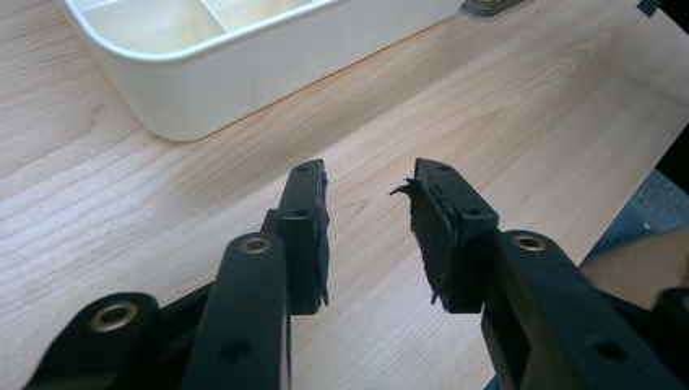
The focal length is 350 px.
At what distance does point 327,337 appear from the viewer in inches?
7.29

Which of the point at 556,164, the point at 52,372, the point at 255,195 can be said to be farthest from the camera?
the point at 556,164

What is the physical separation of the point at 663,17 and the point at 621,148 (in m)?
0.250

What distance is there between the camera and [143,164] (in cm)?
19.4

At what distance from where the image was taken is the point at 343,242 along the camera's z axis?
20.8 cm

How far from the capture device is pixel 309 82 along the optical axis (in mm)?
233

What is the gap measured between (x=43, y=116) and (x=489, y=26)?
0.347 meters

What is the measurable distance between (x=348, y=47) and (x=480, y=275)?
186 millimetres

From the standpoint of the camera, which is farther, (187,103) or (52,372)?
(187,103)

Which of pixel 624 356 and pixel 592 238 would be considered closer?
pixel 624 356

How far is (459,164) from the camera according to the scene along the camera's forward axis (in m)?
0.253

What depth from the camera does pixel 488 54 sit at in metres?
0.309

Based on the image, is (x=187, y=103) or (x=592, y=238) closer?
(x=187, y=103)

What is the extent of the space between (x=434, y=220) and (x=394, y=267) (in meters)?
0.124

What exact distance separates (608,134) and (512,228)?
15.7 centimetres

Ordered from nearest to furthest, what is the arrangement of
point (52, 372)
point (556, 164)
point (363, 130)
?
point (52, 372) → point (363, 130) → point (556, 164)

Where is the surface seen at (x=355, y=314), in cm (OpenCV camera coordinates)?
(0.6, 6.5, 19.4)

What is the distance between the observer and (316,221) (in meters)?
0.082

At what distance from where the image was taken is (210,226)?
0.626ft

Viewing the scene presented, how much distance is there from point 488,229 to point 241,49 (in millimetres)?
132

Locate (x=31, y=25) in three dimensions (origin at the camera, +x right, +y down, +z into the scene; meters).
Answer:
(-0.185, -0.101, 0.208)

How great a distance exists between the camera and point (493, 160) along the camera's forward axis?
0.264 m

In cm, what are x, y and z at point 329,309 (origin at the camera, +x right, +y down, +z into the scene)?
(-0.8, 6.2, 19.1)
